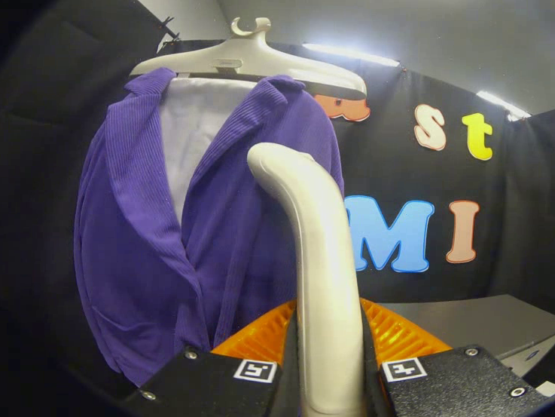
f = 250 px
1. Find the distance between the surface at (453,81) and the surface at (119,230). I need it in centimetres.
341.1 cm
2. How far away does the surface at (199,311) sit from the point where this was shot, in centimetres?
22.7 cm
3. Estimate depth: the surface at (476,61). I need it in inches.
60.2 in
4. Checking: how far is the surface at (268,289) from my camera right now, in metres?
0.248 m
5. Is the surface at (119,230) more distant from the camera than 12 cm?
yes
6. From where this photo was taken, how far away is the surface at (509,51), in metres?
1.095 m
